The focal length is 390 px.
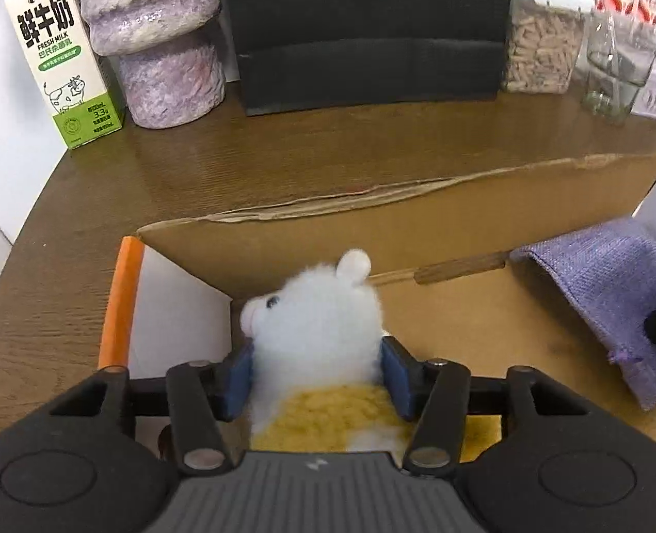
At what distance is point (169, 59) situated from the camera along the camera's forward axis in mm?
295

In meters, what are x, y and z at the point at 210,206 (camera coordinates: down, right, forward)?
(-0.043, -0.086, 0.271)

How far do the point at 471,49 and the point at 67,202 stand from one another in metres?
0.403

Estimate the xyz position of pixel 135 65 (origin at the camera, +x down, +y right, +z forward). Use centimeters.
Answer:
(-18.7, -18.0, 29.3)

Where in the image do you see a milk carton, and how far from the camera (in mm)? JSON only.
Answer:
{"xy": [59, 50], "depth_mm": 268}

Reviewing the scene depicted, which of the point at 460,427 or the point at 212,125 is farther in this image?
the point at 212,125

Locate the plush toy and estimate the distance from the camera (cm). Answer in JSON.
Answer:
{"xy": [317, 319], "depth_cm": 14.4}

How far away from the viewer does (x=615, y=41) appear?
0.953 ft

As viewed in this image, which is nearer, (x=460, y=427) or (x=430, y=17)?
(x=460, y=427)

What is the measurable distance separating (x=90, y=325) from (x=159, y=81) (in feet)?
0.766

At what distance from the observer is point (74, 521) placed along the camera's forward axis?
0.037 meters

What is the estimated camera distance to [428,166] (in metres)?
0.286

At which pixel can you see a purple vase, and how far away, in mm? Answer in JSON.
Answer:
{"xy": [152, 9], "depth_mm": 244}

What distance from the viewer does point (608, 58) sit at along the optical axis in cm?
29.8

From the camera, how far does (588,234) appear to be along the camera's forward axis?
0.207 m

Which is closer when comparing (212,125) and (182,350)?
(182,350)

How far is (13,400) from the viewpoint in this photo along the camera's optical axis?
0.177 m

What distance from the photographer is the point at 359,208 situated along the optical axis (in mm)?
169

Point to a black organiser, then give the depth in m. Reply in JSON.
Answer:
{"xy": [363, 4], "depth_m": 0.272}

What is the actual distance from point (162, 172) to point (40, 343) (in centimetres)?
17.5

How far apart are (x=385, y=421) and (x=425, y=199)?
102 millimetres
